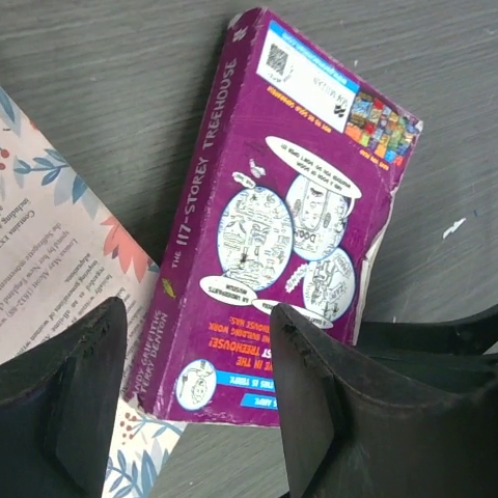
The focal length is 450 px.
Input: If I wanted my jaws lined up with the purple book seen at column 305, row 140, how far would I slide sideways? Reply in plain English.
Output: Best guess: 2.2 inches right.
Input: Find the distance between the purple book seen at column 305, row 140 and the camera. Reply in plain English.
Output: I'd estimate 9.2 inches.
